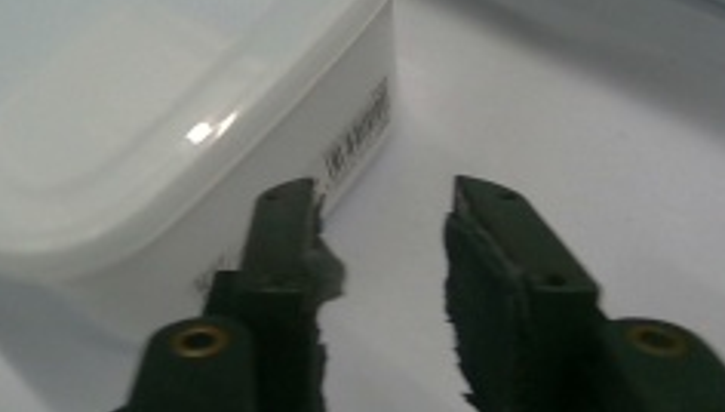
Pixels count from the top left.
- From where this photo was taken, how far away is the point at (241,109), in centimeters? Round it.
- I'd estimate 13 centimeters.
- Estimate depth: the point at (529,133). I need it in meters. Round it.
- I'd say 0.19 meters.
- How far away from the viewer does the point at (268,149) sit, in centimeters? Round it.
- The point at (268,149) sits about 14 centimeters away.
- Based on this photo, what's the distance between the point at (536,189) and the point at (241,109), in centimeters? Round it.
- My estimate is 9 centimeters.
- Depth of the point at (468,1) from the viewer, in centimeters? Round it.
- About 22 centimeters from the camera.
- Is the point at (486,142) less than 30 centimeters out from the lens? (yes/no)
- Yes.
